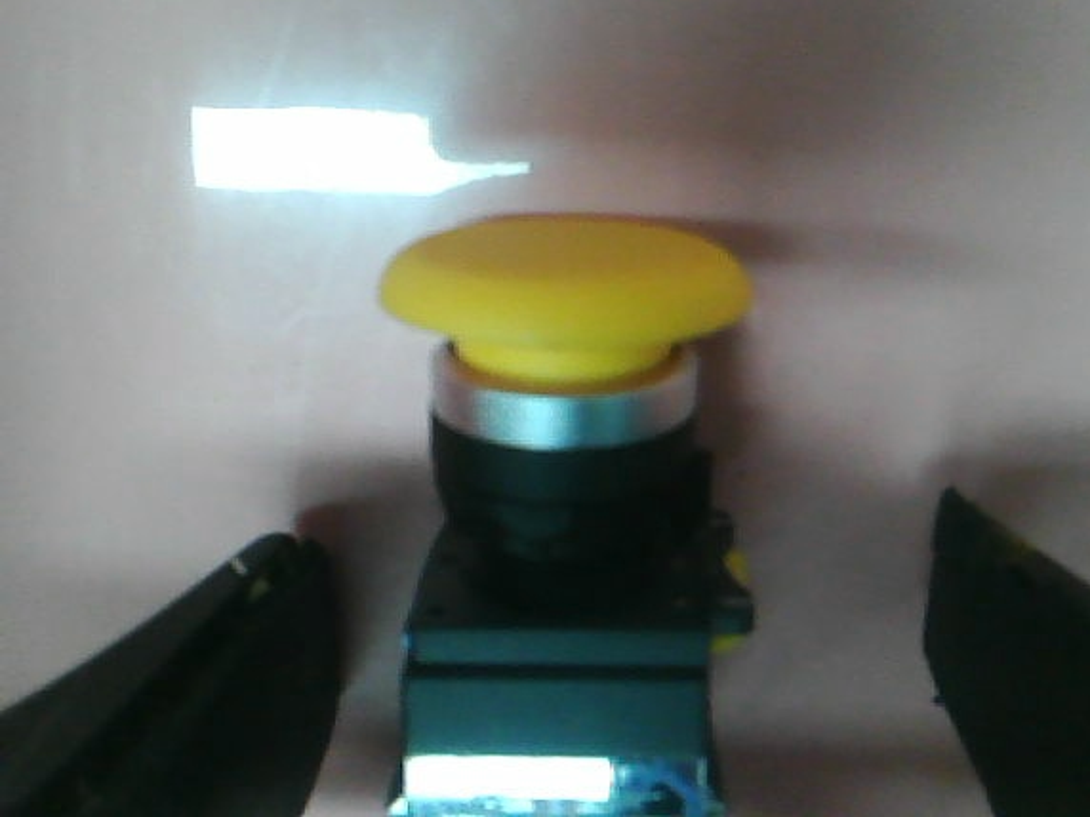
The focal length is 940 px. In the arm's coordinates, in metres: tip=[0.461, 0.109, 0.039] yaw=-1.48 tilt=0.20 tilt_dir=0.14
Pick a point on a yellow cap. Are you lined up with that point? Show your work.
Yellow cap: pixel (553, 301)
Spot straight below the gripper: (627, 595)
Offset right in the picture ≈ -0.005 m
Offset up in the picture ≈ 0.040 m
Picture right, in the arm's axes = (cos(yaw), sin(yaw)) = (cos(-1.48), sin(-1.48)) = (0.091, -0.996)
Picture up, in the arm's axes = (-sin(yaw), cos(yaw)) = (0.996, 0.091)
Move = offset right × picture right + offset up × picture up = -0.005 × (0.091, -0.996) + 0.040 × (0.996, 0.091) = (0.039, 0.009) m
Goal = tip + move = (0.461, 0.109) + (0.039, 0.009) = (0.500, 0.118) m
Length of the move = √(0.039² + 0.009²) = 0.040 m
Lined up (within 0.02 m)? 0.040 ≥ 0.02, so no
